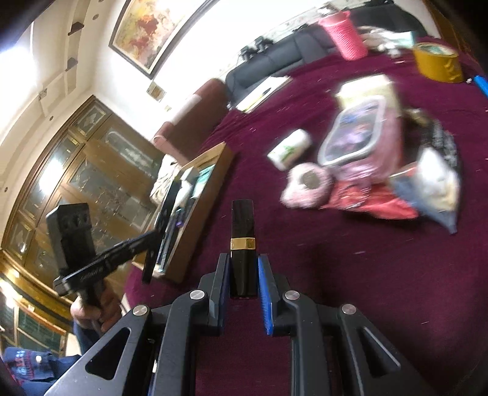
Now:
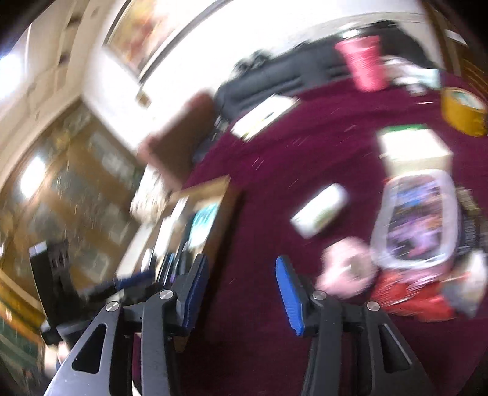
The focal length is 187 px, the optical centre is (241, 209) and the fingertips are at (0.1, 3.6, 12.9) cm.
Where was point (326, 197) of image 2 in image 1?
[292, 138]
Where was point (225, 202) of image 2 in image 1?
[220, 162]
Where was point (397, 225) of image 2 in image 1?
[338, 138]
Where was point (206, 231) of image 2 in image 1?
[203, 184]
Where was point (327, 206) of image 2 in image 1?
[292, 144]
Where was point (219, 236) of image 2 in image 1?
[215, 191]
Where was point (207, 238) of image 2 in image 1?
[203, 190]
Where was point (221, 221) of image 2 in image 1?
[216, 176]
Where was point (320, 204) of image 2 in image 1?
[285, 144]
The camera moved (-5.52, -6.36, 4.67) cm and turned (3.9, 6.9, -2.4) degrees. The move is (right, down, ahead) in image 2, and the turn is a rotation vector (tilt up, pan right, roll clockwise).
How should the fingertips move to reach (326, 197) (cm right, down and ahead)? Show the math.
Match in image 1: (292, 138)
Lens distortion: small
Corrected for the turn = (292, 138) rotated by (-3.9, -6.9, 2.4) degrees = (270, 155)
Disparity in x = 270 − 326 = -56 px
Pixels from centre = 270 − 241 = 29 px
Depth = (focal length × move right − pixels from centre × move ahead) ÷ disparity = (187 × (-5.52) − 29 × 4.67) ÷ (-56) = (-1032.24 − 135.43) ÷ (-56) = -1167.67 ÷ (-56) = 20.9 cm
Right of the camera ≈ 10.3 cm
Down from the camera ≈ -1.5 cm
Offset = (right, down, depth) − fingertips = (10.3, -1.5, 20.9) − (0.1, 3.6, 12.9) = (10.2, -5.1, 8.0) cm
Would closing now pinch that exact spot? no
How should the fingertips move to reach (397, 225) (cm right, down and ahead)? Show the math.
Match in image 1: (338, 138)
Lens distortion: too large to triangulate
Estimated depth ≈ 11.5 cm
Right of the camera ≈ 13.1 cm
Down from the camera ≈ 1.3 cm
Offset = (right, down, depth) − fingertips = (13.1, 1.3, 11.5) − (0.1, 3.6, 12.9) = (13.0, -2.3, -1.4) cm
Would closing now pinch that exact spot? no
